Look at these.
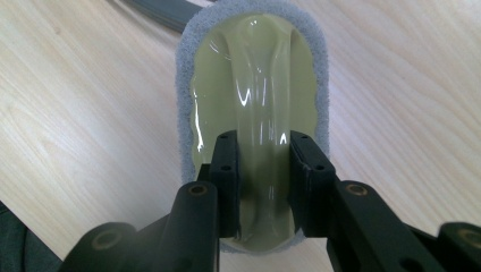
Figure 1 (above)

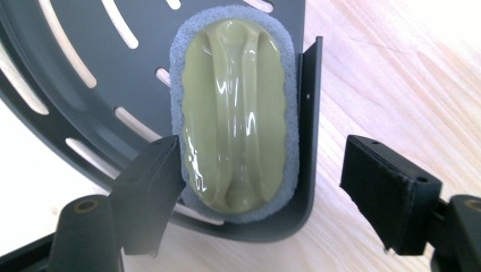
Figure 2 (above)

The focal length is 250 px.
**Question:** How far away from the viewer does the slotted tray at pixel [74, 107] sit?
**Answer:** approximately 172mm

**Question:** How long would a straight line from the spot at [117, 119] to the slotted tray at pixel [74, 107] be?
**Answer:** approximately 30mm

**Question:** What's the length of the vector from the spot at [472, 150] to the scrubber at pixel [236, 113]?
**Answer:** approximately 192mm

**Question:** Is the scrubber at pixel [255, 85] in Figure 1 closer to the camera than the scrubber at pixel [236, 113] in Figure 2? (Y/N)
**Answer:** Y

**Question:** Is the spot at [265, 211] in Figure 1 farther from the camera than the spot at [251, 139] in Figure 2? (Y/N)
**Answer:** N

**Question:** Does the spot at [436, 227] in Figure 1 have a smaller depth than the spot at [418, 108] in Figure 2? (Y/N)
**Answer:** N

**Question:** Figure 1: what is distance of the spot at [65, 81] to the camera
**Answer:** approximately 216mm

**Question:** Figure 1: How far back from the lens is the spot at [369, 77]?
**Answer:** approximately 215mm

